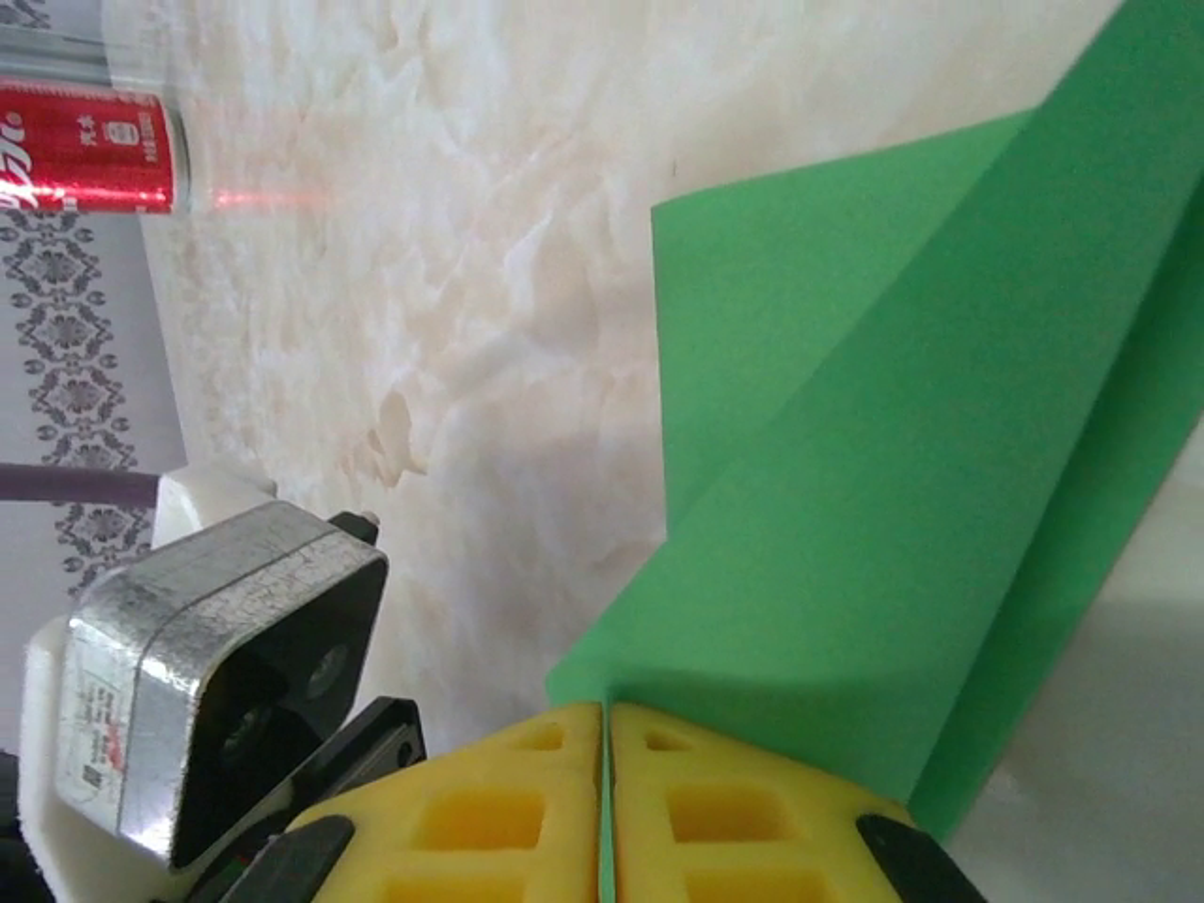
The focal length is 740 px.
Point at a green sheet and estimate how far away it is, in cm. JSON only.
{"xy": [1005, 324], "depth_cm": 6.8}
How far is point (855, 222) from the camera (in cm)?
8.8
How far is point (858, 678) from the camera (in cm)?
7.6
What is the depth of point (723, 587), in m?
0.080
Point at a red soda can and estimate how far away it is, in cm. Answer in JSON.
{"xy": [89, 149], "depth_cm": 38.7}
